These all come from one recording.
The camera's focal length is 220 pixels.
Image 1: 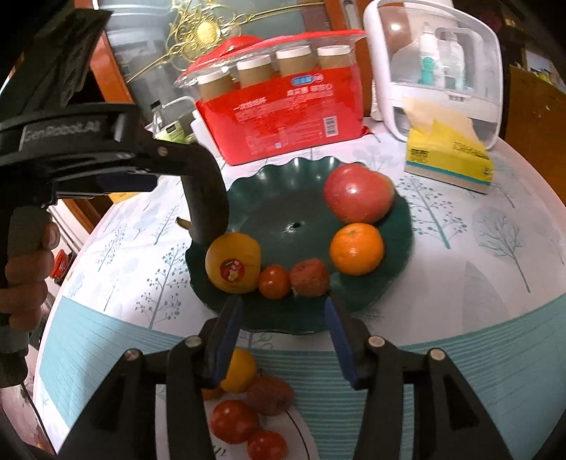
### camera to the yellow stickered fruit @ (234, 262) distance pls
About 0.169 m

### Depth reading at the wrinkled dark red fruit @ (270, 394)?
About 0.115 m

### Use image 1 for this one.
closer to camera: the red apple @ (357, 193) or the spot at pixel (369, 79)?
The red apple @ (357, 193)

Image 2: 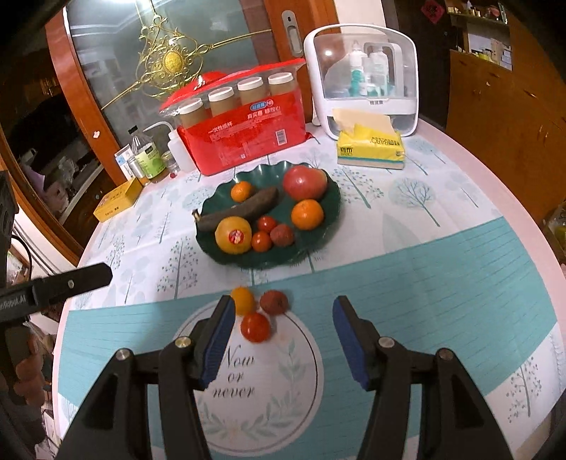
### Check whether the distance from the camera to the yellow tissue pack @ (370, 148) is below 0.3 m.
No

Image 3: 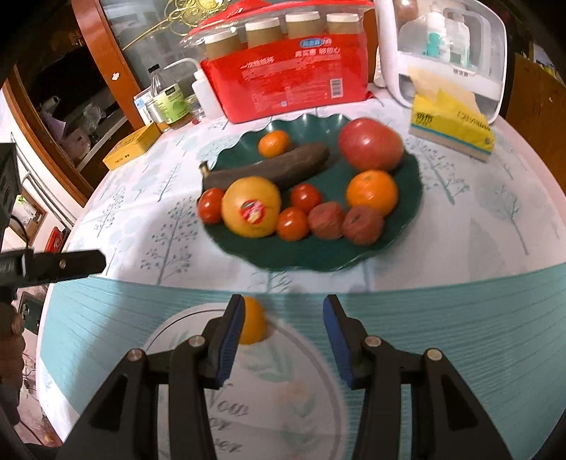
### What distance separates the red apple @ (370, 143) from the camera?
About 0.169 m

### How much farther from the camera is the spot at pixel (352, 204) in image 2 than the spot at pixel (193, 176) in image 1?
0.224 m

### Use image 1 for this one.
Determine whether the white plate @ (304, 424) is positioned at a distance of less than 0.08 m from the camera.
No

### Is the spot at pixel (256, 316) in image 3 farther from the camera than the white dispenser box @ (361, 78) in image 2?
No

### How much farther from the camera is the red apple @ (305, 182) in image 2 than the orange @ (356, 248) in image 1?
0.144 m

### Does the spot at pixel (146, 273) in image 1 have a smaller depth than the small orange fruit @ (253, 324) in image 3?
No

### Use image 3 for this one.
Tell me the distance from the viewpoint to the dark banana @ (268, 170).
About 0.204 m

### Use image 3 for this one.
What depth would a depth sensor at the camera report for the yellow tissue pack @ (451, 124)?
About 0.195 m

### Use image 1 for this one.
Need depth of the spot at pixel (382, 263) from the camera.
About 0.170 m

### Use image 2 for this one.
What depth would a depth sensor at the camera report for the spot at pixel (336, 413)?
About 0.164 m

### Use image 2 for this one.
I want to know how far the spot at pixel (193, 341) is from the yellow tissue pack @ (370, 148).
About 0.411 m

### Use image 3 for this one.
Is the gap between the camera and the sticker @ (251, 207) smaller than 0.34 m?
Yes

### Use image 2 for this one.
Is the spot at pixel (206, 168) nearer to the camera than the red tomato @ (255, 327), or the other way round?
The red tomato @ (255, 327)

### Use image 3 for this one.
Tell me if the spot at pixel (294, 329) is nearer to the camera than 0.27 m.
Yes

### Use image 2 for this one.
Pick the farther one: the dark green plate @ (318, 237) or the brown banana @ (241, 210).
The brown banana

